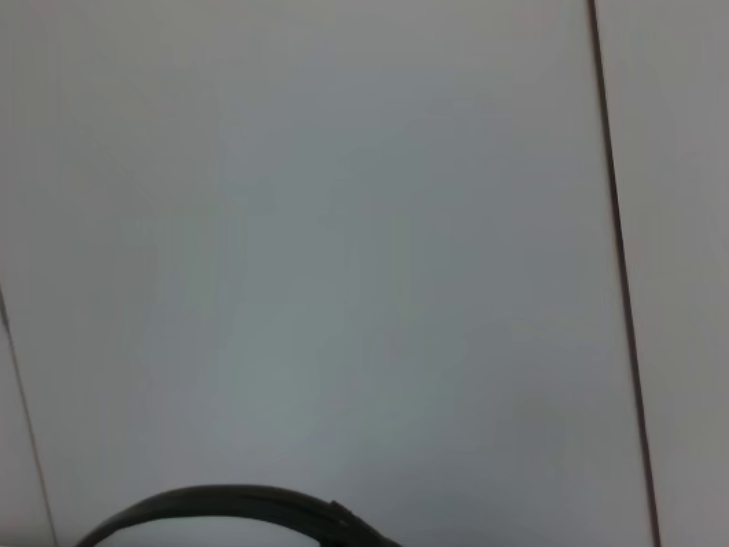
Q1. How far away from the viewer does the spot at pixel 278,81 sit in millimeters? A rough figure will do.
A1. roughly 431 mm

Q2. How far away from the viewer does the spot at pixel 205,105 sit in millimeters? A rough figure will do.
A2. roughly 452 mm

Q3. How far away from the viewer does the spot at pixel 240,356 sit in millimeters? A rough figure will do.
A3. roughly 477 mm

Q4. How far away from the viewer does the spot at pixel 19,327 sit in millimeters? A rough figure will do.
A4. roughly 541 mm

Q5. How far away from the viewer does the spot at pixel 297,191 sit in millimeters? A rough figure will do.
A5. roughly 440 mm

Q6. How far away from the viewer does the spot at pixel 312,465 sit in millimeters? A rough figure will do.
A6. roughly 472 mm

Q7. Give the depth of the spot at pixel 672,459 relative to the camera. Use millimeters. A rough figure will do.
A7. roughly 390 mm

